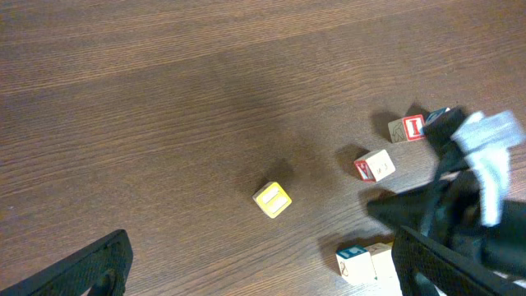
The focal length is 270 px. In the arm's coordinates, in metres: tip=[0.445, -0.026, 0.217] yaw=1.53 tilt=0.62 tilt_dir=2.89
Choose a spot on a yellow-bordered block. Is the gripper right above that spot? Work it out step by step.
Yellow-bordered block: at (273, 200)
Spot straight below the gripper: (234, 205)
Offset right in the image ≈ 0.041 m
Offset up in the image ≈ 0.008 m
Image right, in the arm's axes = (cos(yaw), sin(yaw)) = (cos(1.53), sin(1.53)) = (0.041, 0.999)
Image up, in the arm's axes = (-sin(yaw), cos(yaw)) = (-0.999, 0.041)
Move = offset right × image right + offset up × image up = 0.041 × (0.041, 0.999) + 0.008 × (-0.999, 0.041) = (-0.006, 0.041) m
New position = tip + move = (0.445, -0.026) + (-0.006, 0.041) = (0.439, 0.015) m
Length of the move = √((-0.006)² + 0.041²) = 0.041 m
Lined up (within 0.02 m)? 0.041 ≥ 0.02, so no
